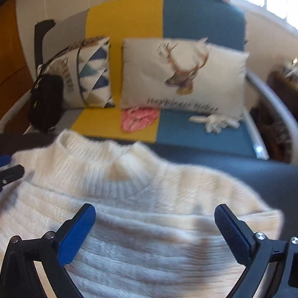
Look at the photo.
### Find the depth of the cream knitted sweater at x=139, y=192. Answer in millimeters.
145 mm

### How much is the distance from the spot at pixel x=69, y=151 to the spot at pixel x=48, y=195 in millimeters?
70 mm

### Which has the larger distance to the camera, the spot at pixel x=48, y=195 or the spot at pixel x=194, y=232?
the spot at pixel x=48, y=195

